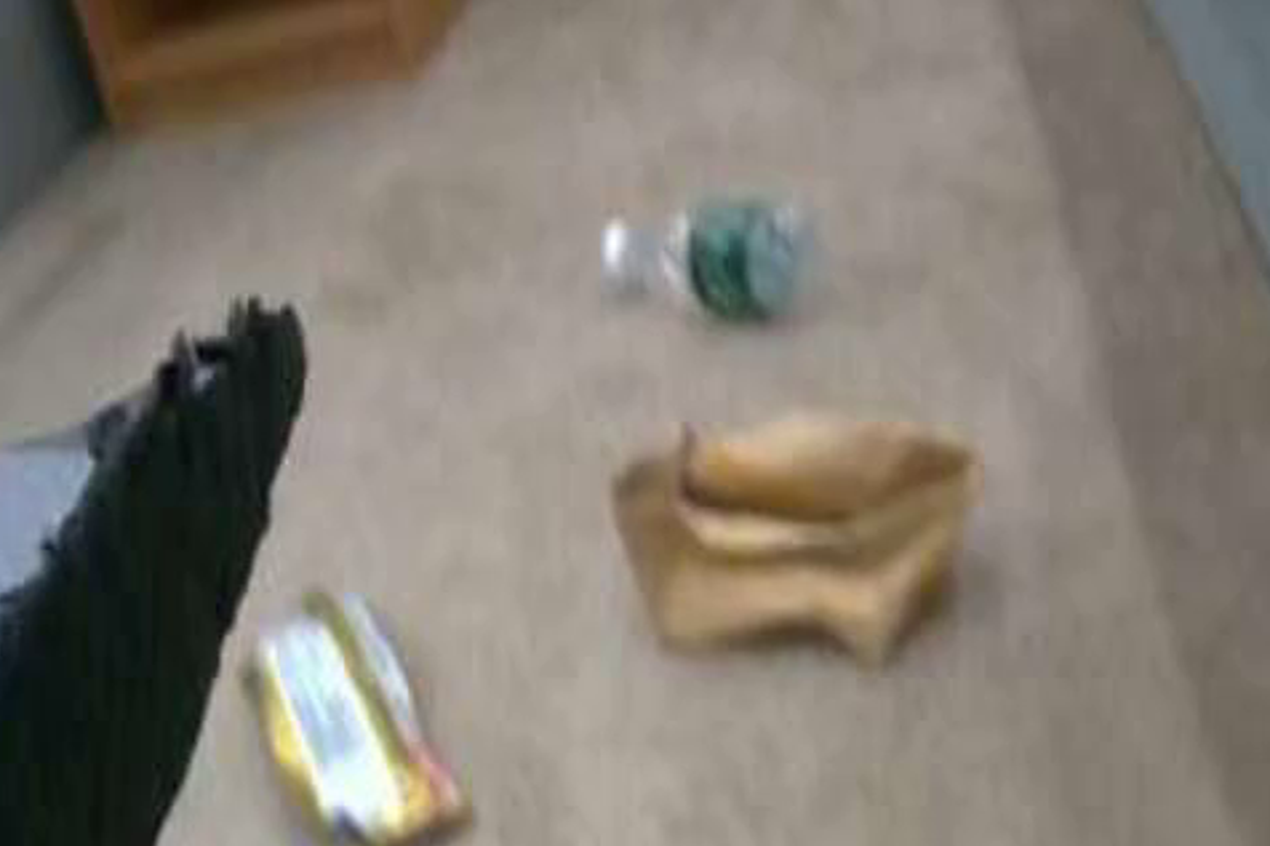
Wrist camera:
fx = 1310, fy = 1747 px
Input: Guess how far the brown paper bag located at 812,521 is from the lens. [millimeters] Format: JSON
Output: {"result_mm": 674}
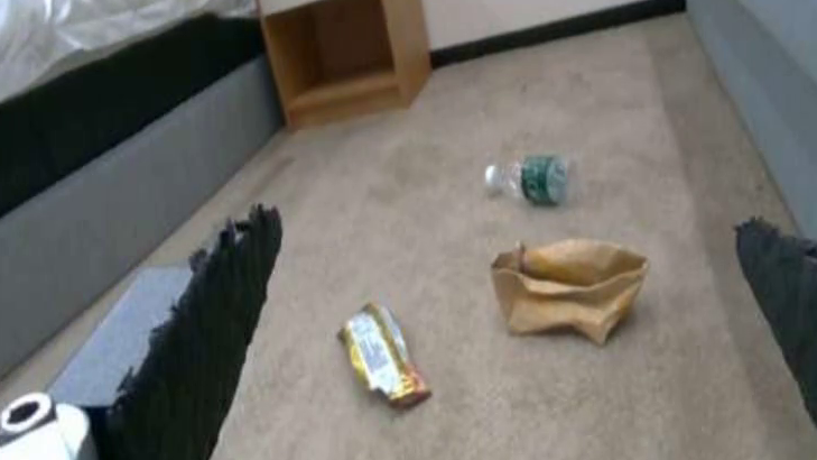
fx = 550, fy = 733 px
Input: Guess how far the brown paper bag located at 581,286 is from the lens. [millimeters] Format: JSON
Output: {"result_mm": 679}
